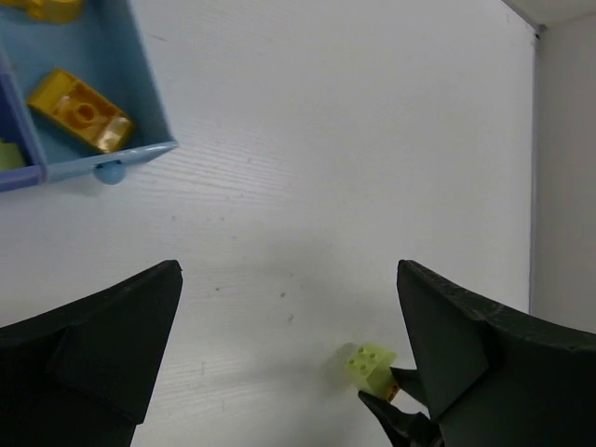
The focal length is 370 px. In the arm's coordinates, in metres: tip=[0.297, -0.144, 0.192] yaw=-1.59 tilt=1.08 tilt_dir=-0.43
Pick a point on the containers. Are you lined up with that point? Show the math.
Containers: pixel (119, 56)
Spot straight below the gripper: (161, 258)
Gap right in the image ≈ -0.040 m
Gap up in the image ≈ 0.146 m
Image right, in the arm's axes = (cos(yaw), sin(yaw)) = (cos(-1.59), sin(-1.59)) = (-0.019, -1.000)
Image up, in the arm's axes = (-sin(yaw), cos(yaw)) = (1.000, -0.019)
Move = gap right × image right + gap up × image up = -0.040 × (-0.019, -1.000) + 0.146 × (1.000, -0.019) = (0.147, 0.037) m
Goal = tip + move = (0.297, -0.144) + (0.147, 0.037) = (0.444, -0.107) m
Distance to move = √(0.147² + 0.037²) = 0.152 m
Lined up (within 0.02 m)? 0.152 ≥ 0.02, so no
